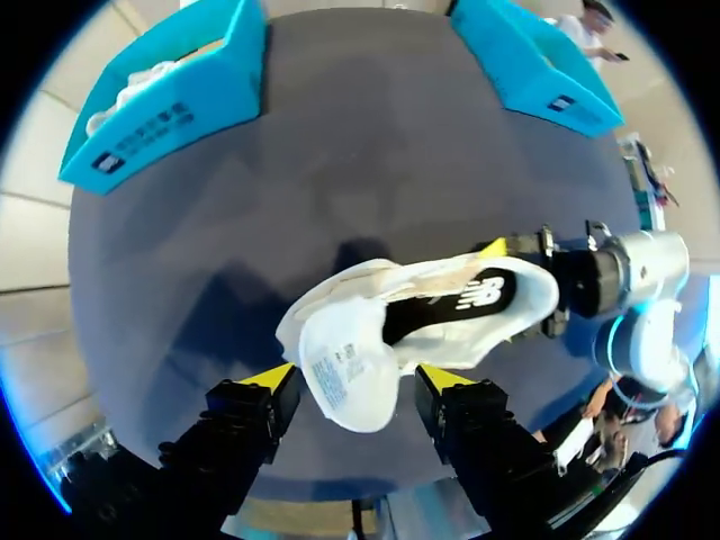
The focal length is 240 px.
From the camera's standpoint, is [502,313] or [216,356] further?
[216,356]

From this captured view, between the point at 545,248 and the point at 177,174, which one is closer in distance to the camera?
the point at 545,248

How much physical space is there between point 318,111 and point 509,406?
1.795 ft

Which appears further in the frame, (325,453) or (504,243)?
(325,453)

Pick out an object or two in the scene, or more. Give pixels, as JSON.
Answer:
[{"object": "tongue", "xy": [350, 377]}]

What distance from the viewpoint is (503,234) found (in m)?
0.29

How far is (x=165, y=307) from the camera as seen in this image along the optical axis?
0.853 ft

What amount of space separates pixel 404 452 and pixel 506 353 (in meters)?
0.22

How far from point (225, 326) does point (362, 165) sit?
0.879ft

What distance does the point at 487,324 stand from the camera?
22.6cm

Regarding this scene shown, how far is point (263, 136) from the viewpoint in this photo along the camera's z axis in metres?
0.26

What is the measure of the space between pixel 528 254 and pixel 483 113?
0.25 m

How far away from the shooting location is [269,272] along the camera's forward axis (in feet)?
0.89

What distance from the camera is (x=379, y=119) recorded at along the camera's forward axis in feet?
0.89

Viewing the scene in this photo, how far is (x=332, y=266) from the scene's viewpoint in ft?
0.90

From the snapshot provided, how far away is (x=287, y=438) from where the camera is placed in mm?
278

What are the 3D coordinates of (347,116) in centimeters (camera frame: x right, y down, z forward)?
(-1.5, -21.3, 26.8)

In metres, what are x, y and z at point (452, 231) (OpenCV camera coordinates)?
(0.121, -0.056, 0.283)
